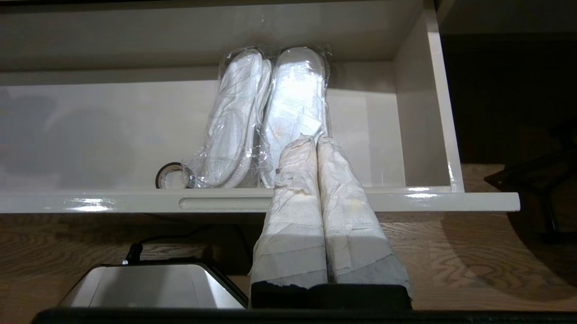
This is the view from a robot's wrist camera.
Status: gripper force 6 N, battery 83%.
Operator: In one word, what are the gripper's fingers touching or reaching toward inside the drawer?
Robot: Slippers
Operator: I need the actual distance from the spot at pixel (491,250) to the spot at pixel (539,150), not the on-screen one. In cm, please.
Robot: The spot at pixel (539,150) lies at a distance from the spot at pixel (491,250) of about 37.2 centimetres.
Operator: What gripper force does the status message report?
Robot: 6 N
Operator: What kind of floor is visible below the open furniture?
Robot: The floor is brown and looks like wood.
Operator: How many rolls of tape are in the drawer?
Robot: There is one roll of tape in the drawer.
